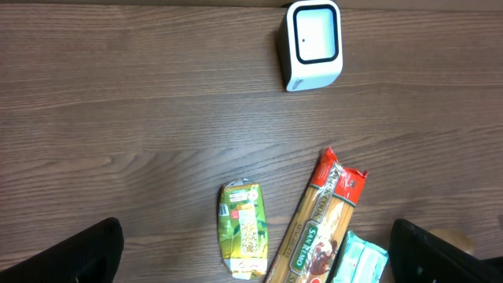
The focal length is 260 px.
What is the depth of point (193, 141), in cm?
41.4
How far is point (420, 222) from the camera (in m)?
0.460
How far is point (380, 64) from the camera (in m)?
0.495
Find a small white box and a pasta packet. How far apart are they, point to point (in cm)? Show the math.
Small white box: pixel (310, 40), depth ≈ 39.1 cm
Pasta packet: pixel (241, 212), depth ≈ 37.3 cm
Offset in the image plane ≈ 28.0 cm
Depth offset = 39.1 - 37.3 = 1.8 cm
Straight-line distance = sqrt(offset in the image plane^2 + depth offset^2) = sqrt(28.0^2 + 1.8^2) = 28.1 cm
